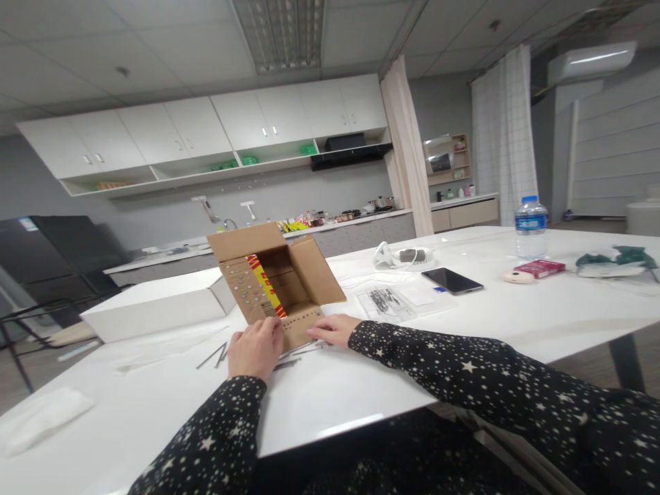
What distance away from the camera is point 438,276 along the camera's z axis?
0.596 metres

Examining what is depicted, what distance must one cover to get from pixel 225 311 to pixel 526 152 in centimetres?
328.5

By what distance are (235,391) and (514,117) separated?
3372 millimetres

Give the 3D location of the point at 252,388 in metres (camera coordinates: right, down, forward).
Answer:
(-0.106, 0.263, 0.304)

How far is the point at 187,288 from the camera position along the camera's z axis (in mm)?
682

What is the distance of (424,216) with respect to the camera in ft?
7.329

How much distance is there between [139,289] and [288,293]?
52.0cm

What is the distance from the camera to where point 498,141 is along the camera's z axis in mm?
2436

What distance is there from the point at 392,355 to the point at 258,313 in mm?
285

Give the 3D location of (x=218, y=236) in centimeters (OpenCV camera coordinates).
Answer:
(-23.5, -3.0, 47.7)

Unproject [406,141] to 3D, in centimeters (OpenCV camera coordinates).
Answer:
(74.2, -134.0, 204.3)

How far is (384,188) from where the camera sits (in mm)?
2765

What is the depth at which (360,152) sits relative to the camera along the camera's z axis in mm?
2379

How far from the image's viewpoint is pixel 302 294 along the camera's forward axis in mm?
638

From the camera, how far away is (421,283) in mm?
575

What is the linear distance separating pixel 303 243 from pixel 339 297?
0.564ft

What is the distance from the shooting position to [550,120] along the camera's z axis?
242.4 centimetres
